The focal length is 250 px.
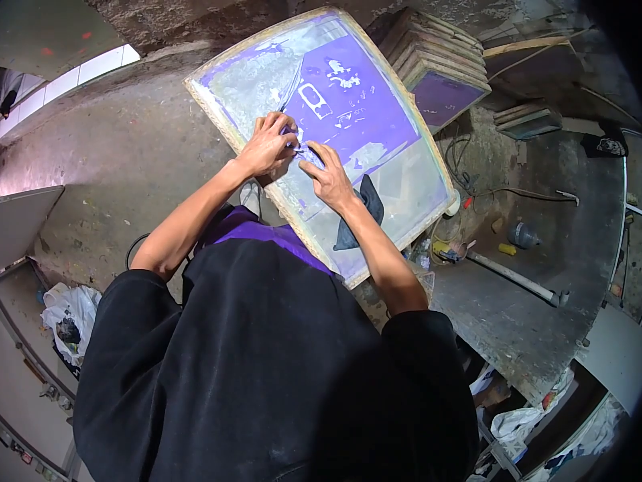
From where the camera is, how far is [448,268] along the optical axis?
5.994 feet

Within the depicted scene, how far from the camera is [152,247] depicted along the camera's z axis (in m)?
0.30

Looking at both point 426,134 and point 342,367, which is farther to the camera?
point 426,134

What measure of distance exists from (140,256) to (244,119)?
0.34 meters

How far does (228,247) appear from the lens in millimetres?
384

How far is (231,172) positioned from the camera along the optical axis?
1.328ft

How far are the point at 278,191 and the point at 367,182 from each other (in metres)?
0.21

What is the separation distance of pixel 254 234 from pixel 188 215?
0.522ft

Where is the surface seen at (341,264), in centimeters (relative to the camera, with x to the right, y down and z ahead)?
(5.0, 5.8, 61.4)

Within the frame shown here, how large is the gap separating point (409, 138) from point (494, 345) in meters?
1.11

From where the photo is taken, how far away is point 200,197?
365 millimetres

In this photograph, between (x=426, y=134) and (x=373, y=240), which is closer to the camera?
(x=373, y=240)

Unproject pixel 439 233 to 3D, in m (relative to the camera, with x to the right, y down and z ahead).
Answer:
(0.956, -0.067, 1.834)

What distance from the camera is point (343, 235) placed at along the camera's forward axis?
23.07 inches

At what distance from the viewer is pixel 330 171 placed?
0.48m

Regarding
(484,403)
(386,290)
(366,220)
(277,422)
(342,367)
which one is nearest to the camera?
(277,422)

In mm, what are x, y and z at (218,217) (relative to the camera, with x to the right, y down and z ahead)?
(-223, -54, 508)

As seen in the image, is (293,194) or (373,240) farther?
(293,194)

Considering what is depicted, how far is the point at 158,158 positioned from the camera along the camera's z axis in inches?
41.22

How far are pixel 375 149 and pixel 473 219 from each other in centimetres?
185.9

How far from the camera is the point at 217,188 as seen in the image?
0.38 metres

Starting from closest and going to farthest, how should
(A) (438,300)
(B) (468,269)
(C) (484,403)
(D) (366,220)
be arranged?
(D) (366,220) → (A) (438,300) → (B) (468,269) → (C) (484,403)

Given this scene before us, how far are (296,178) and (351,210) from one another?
0.14 m
